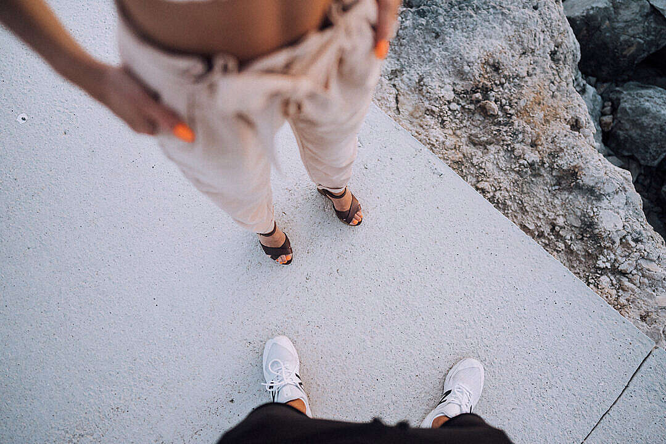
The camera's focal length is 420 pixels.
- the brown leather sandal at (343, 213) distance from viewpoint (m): 1.33
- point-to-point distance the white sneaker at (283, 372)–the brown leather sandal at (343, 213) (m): 0.51
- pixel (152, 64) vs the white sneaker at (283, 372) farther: white sneaker at (283, 372)
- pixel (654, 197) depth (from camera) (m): 1.94
